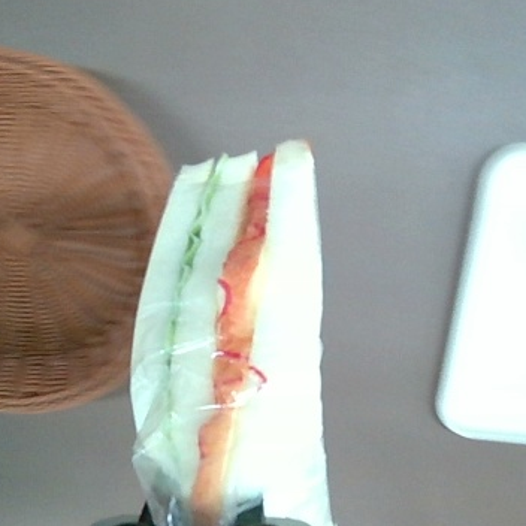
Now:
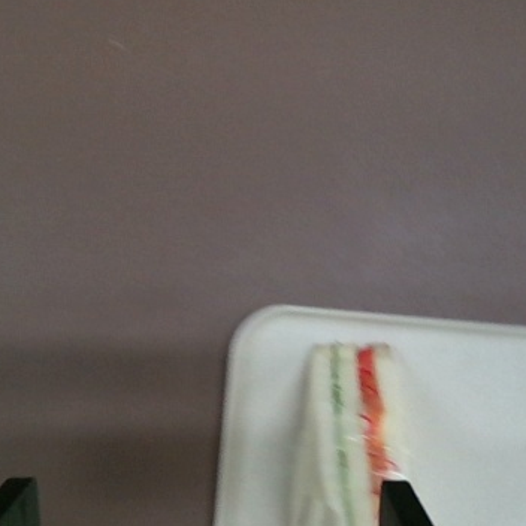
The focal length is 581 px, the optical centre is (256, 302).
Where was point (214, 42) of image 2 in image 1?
out of view
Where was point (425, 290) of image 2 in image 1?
out of view
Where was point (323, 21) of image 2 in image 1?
out of view
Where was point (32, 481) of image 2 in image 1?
on the gripper
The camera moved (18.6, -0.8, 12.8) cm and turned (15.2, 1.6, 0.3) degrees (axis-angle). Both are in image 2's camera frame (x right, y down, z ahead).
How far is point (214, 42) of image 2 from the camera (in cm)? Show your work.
Same point in image 1: out of view, so can't triangulate
Depth ≈ 37.2 cm
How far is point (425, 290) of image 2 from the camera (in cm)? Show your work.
Same point in image 1: out of view, so can't triangulate
Depth ≈ 37.0 cm
